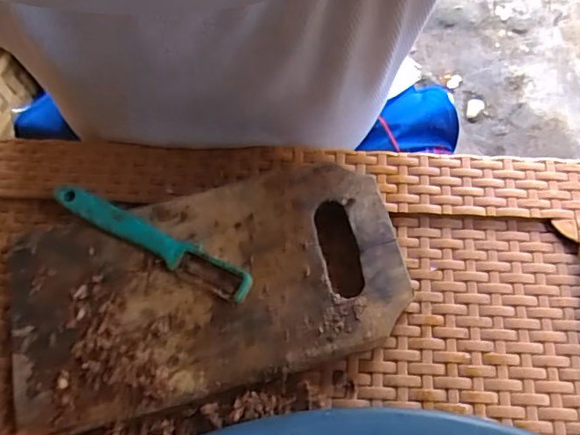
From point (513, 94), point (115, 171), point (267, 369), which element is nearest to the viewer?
point (267, 369)

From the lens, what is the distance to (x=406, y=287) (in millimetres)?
372

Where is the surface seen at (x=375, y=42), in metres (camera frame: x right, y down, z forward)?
(0.058, -0.118, 0.344)

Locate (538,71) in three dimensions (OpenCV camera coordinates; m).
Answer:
(0.706, -0.416, 1.396)

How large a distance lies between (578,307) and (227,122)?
0.31 m

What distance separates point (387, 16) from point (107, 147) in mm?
278

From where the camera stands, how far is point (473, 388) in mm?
353

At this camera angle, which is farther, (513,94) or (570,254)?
(513,94)

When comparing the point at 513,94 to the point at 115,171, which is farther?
the point at 513,94

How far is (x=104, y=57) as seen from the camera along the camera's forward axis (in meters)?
0.34

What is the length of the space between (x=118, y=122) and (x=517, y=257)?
0.35m

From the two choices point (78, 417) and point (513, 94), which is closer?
point (78, 417)

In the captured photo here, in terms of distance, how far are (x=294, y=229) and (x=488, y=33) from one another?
134.7 centimetres

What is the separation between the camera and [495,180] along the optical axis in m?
0.42

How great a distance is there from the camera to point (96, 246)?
412mm

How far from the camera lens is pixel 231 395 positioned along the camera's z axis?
36.5cm

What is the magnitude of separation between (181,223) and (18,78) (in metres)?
0.93

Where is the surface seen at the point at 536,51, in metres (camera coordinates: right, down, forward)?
(0.716, -0.484, 1.426)

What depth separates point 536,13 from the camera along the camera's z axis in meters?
1.48

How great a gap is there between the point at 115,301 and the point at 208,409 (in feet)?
0.34

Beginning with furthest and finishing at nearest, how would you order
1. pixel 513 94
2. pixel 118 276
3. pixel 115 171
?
pixel 513 94 > pixel 115 171 > pixel 118 276

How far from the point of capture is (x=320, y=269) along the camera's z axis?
38.4cm

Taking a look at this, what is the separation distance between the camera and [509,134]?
129.4 cm
